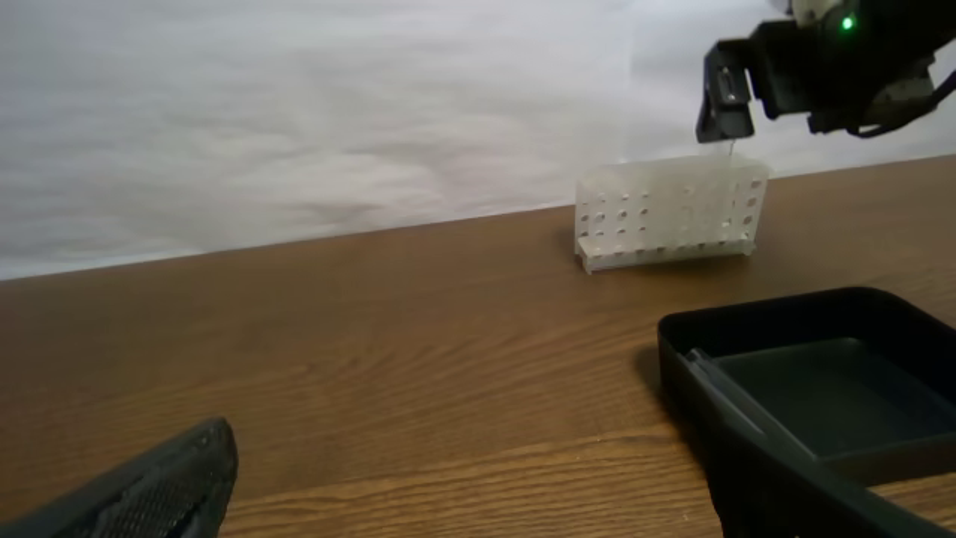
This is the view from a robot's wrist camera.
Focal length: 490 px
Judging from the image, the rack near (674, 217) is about 186 millimeters long.
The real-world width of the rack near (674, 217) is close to 103 millimeters.
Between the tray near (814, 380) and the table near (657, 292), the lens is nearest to the tray.
